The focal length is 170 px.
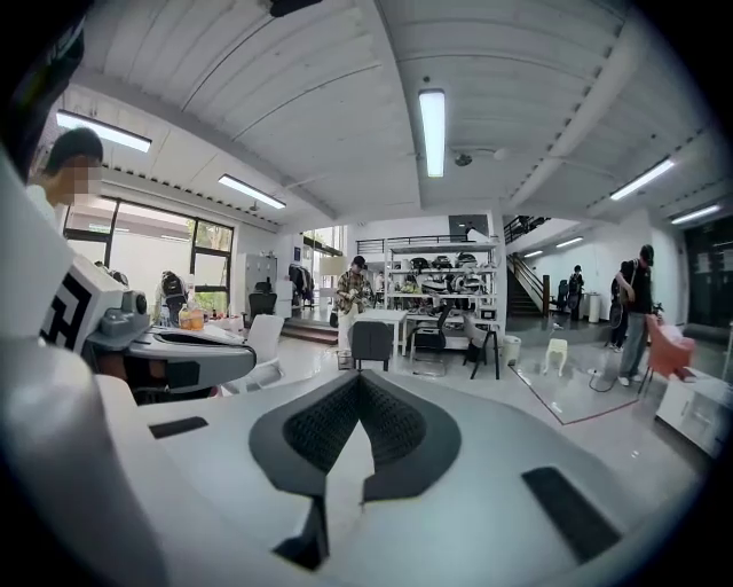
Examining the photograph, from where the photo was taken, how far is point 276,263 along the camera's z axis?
4.15 m

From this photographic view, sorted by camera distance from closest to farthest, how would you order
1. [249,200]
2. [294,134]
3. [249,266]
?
1. [294,134]
2. [249,200]
3. [249,266]

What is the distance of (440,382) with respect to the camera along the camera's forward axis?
1.82 metres

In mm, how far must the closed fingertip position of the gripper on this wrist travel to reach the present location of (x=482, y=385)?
2323

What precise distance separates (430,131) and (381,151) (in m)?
0.89

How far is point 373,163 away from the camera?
2.16 m

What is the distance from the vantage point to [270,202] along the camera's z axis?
8.250ft

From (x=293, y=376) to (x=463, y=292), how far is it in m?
2.78

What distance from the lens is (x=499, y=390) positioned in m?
1.45

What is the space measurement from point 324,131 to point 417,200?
1929 millimetres

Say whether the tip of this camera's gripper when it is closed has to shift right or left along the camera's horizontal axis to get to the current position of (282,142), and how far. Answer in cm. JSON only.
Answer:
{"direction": "left", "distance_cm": 99.3}

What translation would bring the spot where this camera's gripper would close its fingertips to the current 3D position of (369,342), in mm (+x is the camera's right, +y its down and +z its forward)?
(62, 468, 1493)

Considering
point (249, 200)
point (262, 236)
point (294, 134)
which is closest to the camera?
point (294, 134)

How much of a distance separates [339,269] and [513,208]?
4710 millimetres

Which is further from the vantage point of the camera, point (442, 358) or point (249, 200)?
point (249, 200)

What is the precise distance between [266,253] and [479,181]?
476.0 cm

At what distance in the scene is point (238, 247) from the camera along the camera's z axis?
3549 mm

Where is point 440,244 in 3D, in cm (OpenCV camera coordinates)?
(124.7, -69.2, 263.7)

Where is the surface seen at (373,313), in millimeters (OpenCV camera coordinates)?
(152, 386, 2525)

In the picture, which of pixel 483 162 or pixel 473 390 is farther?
pixel 483 162

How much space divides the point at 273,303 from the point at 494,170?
4.28m

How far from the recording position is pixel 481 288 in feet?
8.27

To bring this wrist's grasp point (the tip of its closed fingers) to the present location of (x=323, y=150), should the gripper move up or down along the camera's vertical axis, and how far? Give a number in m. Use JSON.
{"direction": "up", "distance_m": 1.825}

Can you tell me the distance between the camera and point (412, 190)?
2834mm

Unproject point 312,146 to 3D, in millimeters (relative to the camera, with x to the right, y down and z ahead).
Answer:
(-646, -1774, 1777)

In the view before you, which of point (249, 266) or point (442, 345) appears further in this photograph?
point (249, 266)

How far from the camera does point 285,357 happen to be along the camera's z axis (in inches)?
100.55
